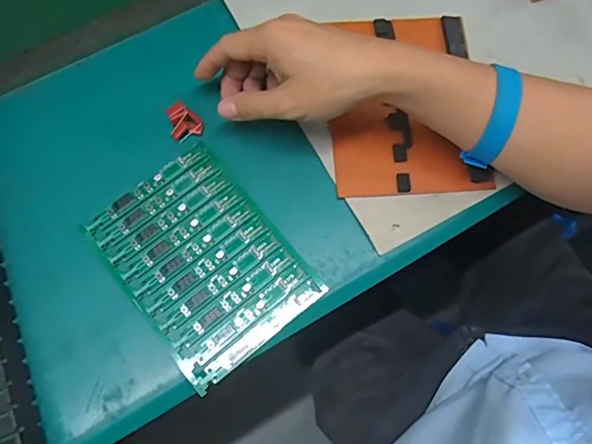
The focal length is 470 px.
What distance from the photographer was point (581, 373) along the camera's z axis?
16.18 inches

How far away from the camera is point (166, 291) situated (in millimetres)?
363

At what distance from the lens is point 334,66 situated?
333mm

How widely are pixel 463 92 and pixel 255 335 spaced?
23.2 centimetres

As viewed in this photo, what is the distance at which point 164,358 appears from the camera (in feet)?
1.153

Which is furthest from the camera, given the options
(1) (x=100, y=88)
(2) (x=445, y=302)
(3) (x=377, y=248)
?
(2) (x=445, y=302)

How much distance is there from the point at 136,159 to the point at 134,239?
0.073m

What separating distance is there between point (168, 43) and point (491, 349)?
0.451m

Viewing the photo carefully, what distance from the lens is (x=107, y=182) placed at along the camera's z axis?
1.294ft

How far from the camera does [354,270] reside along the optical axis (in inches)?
14.71

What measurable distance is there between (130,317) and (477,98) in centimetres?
30.0

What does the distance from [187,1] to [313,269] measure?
0.920 feet

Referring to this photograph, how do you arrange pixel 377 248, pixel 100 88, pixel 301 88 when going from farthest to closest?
1. pixel 100 88
2. pixel 377 248
3. pixel 301 88

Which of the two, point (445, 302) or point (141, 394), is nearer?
point (141, 394)

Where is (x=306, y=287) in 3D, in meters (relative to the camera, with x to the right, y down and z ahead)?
(0.008, 0.051, 0.369)

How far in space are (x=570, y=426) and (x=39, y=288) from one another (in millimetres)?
400

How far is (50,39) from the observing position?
1.445ft

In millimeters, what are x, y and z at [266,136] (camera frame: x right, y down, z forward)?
(-26, -74, 407)

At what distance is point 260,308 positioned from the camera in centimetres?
36.2

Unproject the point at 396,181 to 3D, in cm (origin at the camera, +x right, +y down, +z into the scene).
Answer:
(8.3, -3.4, 39.1)

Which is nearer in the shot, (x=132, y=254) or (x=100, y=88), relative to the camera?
(x=132, y=254)

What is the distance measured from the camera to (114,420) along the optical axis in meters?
0.339

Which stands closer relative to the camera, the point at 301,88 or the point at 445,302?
the point at 301,88
